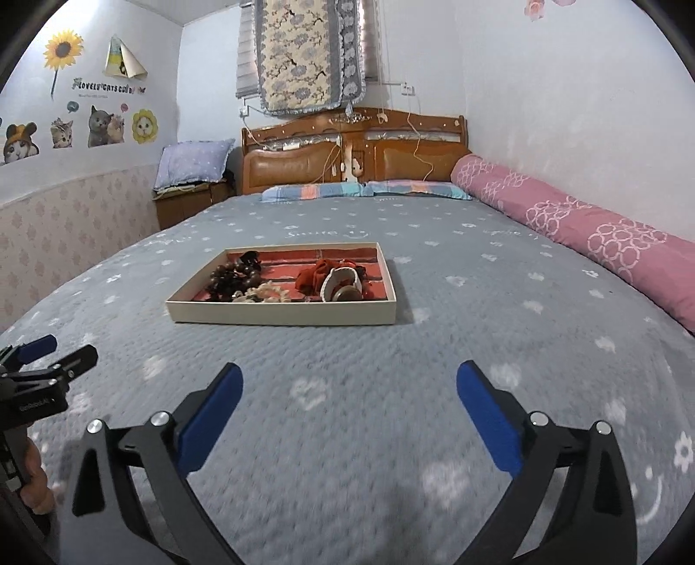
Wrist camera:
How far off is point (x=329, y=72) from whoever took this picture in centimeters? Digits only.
157.7
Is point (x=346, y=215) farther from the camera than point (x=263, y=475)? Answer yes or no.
Yes.
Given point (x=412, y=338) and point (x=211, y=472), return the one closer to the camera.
point (x=211, y=472)
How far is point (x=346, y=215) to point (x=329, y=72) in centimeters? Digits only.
149.5
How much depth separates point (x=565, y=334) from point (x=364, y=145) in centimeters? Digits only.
152.4
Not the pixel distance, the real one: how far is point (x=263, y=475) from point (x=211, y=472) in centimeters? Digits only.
4.3
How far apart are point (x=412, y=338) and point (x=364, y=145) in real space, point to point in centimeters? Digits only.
185.1
